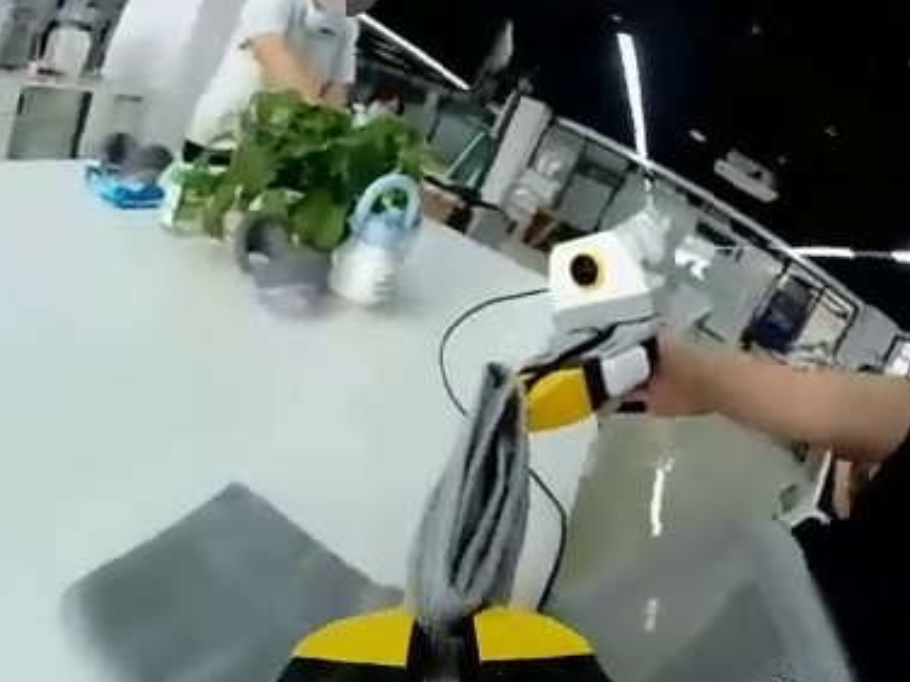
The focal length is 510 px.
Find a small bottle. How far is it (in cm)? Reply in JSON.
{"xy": [366, 257], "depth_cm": 74.7}
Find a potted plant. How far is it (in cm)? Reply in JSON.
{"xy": [289, 170], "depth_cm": 68.0}
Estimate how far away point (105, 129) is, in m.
2.58
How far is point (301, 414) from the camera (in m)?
0.48
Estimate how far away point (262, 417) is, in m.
0.44
